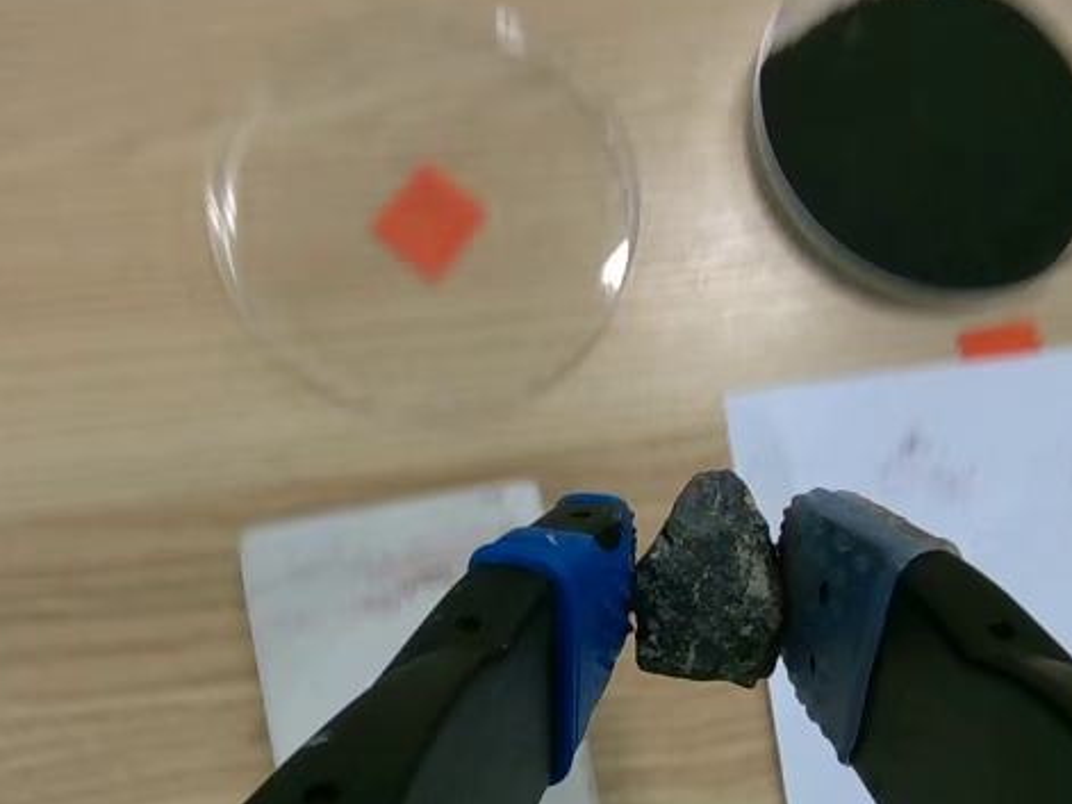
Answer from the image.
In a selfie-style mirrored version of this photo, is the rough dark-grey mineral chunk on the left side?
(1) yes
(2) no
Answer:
(1) yes
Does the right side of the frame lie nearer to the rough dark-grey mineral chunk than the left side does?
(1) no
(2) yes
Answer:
(2) yes
